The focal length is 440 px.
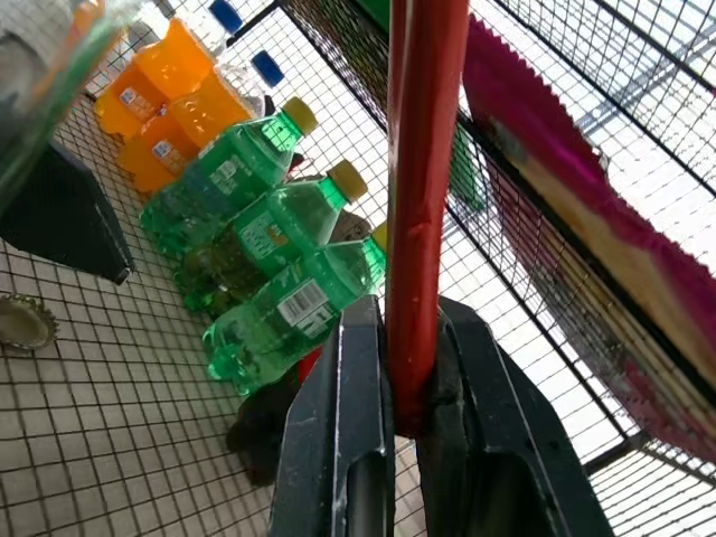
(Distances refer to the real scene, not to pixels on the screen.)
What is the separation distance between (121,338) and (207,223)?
11.9cm

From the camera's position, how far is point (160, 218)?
0.349 metres

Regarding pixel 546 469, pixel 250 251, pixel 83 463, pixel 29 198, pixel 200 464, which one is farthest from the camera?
pixel 250 251

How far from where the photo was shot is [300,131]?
352 millimetres

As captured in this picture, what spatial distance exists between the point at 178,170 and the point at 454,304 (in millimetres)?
345

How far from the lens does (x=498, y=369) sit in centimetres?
6.8

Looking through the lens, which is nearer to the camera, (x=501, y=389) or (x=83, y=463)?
(x=501, y=389)

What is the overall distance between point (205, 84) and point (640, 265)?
0.376 meters

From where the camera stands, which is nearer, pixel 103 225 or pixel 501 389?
pixel 501 389

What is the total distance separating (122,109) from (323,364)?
1.346 feet

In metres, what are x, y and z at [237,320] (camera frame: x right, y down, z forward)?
(-0.086, 0.039, 0.319)

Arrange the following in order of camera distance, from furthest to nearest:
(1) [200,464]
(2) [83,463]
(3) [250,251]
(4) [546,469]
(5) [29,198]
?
(3) [250,251]
(1) [200,464]
(2) [83,463]
(5) [29,198]
(4) [546,469]

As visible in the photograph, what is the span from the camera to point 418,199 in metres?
0.062

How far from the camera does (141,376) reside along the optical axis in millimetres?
253

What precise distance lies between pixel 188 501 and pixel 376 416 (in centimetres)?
21.2

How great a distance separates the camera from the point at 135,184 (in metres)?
0.379

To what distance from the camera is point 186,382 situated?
0.285 metres

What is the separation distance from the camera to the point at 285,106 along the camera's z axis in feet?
1.133

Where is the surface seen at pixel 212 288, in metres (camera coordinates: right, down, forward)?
(-0.110, 0.016, 0.334)

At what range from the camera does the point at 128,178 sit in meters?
0.387

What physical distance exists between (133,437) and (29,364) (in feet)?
0.198

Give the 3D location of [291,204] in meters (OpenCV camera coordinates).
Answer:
(-0.048, -0.046, 0.324)

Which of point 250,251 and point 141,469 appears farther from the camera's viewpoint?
point 250,251
